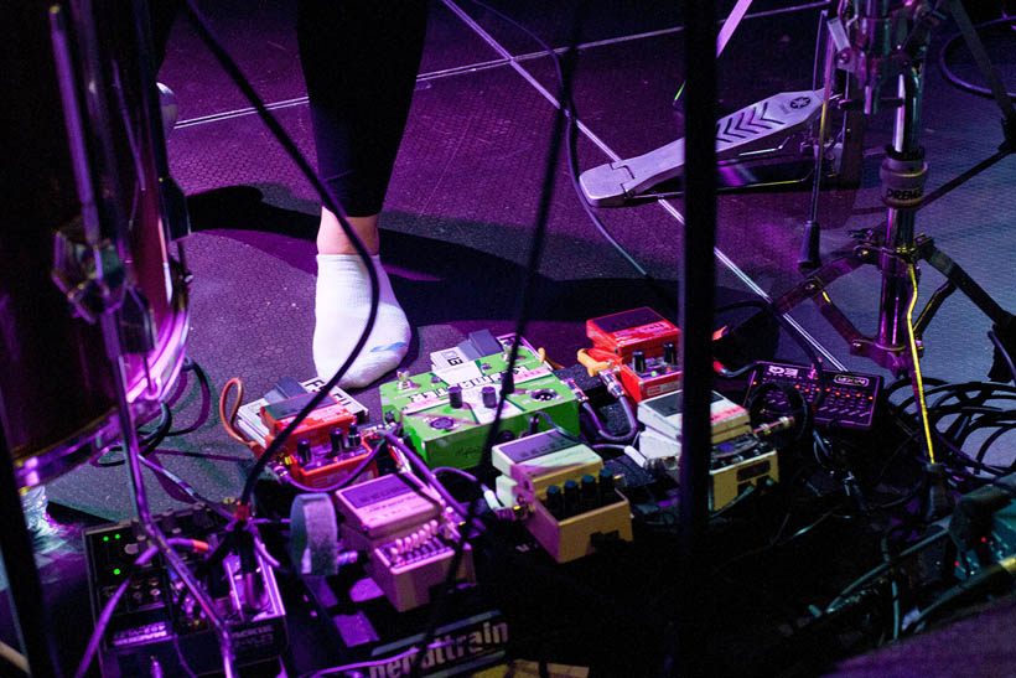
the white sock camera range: 6.3 feet
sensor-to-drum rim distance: 4.1 feet
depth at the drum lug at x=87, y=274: 3.9 feet
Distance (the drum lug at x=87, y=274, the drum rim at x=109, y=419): 0.4 feet
